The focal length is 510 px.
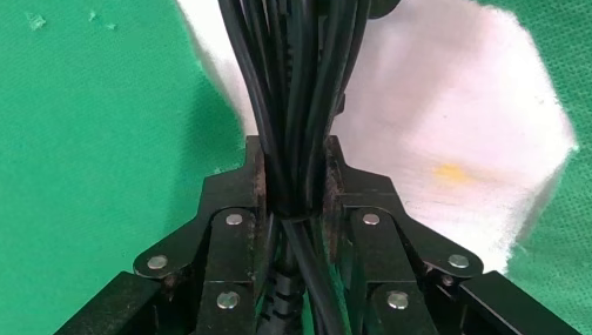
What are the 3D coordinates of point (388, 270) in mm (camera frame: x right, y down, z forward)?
(18, 21, 105)

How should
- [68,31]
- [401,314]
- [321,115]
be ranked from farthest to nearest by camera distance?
[68,31] → [321,115] → [401,314]

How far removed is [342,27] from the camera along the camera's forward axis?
125 millimetres

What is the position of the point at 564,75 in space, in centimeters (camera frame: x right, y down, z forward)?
(7.4, -2.5, 14.5)

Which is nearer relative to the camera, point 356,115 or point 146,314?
point 146,314

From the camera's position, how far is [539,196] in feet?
0.519

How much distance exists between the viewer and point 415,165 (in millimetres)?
163

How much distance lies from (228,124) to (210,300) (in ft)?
0.289

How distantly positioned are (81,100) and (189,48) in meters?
0.049

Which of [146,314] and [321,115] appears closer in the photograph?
[146,314]

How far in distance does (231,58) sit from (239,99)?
0.045ft

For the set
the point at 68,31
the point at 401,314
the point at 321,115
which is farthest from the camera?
the point at 68,31

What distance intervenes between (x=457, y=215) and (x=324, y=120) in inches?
2.31

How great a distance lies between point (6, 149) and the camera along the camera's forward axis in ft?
0.655

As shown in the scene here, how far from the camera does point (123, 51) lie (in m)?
0.173

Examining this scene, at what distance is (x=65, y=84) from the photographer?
0.183 m

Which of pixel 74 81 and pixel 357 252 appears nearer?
pixel 357 252

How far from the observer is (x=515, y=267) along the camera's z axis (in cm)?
16.8

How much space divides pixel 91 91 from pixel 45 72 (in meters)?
0.020

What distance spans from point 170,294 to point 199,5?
97mm

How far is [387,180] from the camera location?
139 millimetres

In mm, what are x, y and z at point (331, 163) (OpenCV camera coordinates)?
(10, -1, 146)

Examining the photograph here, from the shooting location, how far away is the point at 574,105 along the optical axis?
0.482 ft
